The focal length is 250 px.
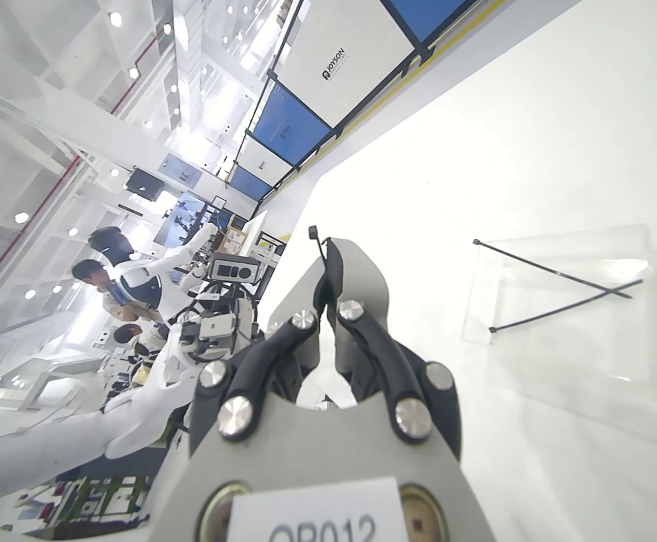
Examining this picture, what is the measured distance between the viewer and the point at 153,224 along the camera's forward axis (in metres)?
4.885

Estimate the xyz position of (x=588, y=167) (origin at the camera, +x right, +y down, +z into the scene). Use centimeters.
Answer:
(23.2, -8.2, 20.9)

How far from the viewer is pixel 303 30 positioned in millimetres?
2104

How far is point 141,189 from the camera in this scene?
4.468 m

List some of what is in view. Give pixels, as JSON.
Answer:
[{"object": "black zip tie", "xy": [314, 235]}, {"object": "clear sheet", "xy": [564, 349]}]

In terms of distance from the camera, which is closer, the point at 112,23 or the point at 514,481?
the point at 514,481

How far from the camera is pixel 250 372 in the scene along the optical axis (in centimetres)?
6.7

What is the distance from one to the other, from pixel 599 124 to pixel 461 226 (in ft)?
0.468

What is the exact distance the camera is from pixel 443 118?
0.412 metres

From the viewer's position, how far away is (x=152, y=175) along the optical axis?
446.9 centimetres

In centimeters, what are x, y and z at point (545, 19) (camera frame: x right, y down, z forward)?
(107.0, -119.3, 114.3)

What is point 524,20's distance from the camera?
4.112 ft

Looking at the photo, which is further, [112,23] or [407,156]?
[112,23]

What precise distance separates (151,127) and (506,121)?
22.858 ft

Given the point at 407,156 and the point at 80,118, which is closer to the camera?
the point at 407,156

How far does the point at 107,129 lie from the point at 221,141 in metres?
1.902

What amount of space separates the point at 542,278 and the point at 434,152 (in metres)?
0.278

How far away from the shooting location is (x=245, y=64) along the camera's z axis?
4761 millimetres
